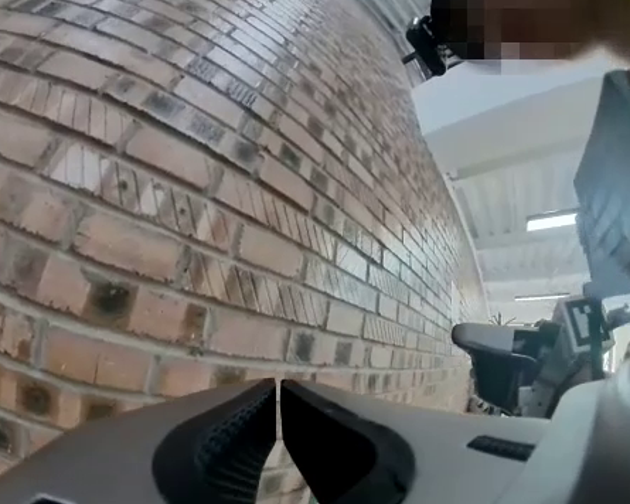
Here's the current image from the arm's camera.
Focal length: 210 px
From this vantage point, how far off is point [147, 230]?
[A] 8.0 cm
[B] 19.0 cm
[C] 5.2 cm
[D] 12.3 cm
[B]
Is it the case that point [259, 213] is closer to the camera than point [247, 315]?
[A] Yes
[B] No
[B]
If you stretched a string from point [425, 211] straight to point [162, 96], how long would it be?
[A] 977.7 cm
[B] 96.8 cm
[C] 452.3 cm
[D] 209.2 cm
[B]
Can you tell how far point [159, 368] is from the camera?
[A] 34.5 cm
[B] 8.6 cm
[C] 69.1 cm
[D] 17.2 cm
[D]
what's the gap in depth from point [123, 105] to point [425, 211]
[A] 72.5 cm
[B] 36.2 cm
[A]
